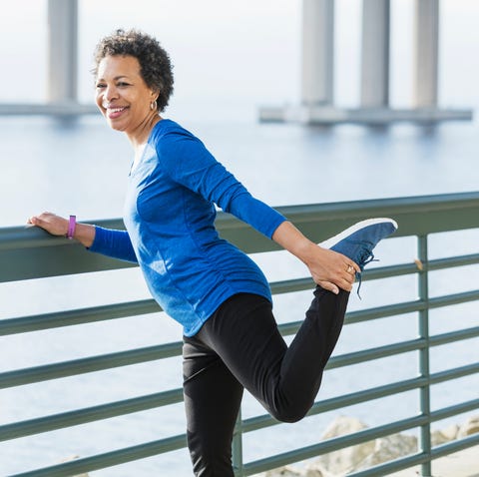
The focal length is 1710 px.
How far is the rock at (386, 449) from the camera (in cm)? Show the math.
Edge pixels: (355, 468), (417, 448)
True size ≈ 35.5 cm
Size in pixels = √((417 - 355)² + (468 - 448)²) = 65 px
Depth = focal length · true size / size in pixels = 1710 · 35.5 / 65 = 933.9 cm
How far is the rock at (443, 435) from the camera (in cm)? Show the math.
Edge pixels: (431, 438), (459, 430)
True size ≈ 17.6 cm
Size in pixels = √((459 - 431)² + (438 - 430)²) = 29 px
Depth = focal length · true size / size in pixels = 1710 · 17.6 / 29 = 1037.8 cm
